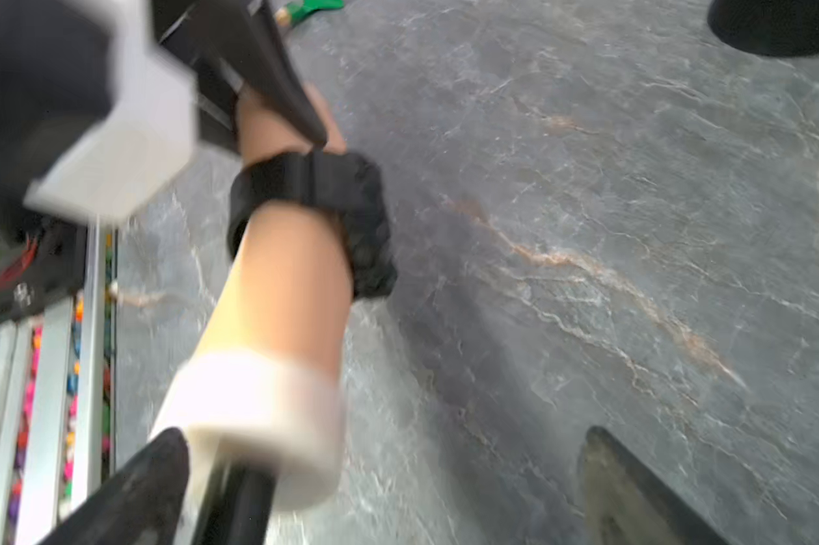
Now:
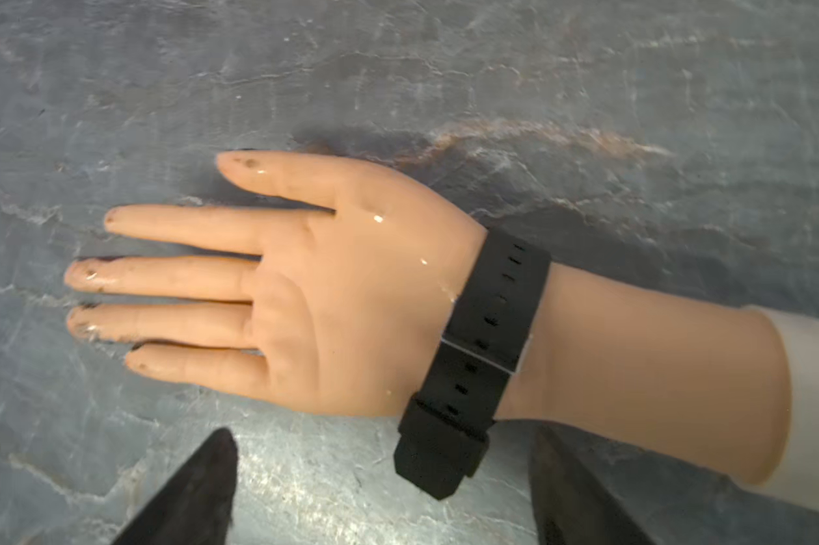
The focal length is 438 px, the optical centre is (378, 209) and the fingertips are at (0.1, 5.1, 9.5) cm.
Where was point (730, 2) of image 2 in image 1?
out of view
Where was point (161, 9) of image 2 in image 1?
[435, 83]
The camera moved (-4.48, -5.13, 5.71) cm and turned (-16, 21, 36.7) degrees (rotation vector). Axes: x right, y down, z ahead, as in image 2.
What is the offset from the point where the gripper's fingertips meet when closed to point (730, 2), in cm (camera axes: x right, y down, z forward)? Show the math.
Match in image 1: out of view, so can't triangulate
Depth ≈ 20.0 cm
Right of the camera ≈ 16.1 cm
Down from the camera ≈ -8.8 cm
Offset = (right, down, depth) − fingertips = (16.1, -8.8, 20.0) − (0.1, 5.1, 9.5) = (16.0, -13.9, 10.5) cm
Between the fingers? no
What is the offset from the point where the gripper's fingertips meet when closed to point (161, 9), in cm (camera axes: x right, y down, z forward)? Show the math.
Match in image 1: (435, 83)
Lens distortion: small
With the camera's turn undone = (435, 83) rotated by (16, -21, -36.7) degrees = (129, -25)
Parallax in y = -25 − 9 = -34 px
Pixels from centre = -25 − 209 = -234 px
Depth = (focal length × move down − pixels from centre × move ahead) ÷ parallax = (438 × (-5.13) − (-234) × 5.71) ÷ (-34) = (-2246.94 − (-1336.14)) ÷ (-34) = -910.8 ÷ (-34) = 26.8 cm
Right of the camera ≈ -13.4 cm
Down from the camera ≈ -11.4 cm
Offset = (right, down, depth) − fingertips = (-13.4, -11.4, 26.8) − (0.1, 5.1, 9.5) = (-13.5, -16.5, 17.3) cm
Between the fingers? no
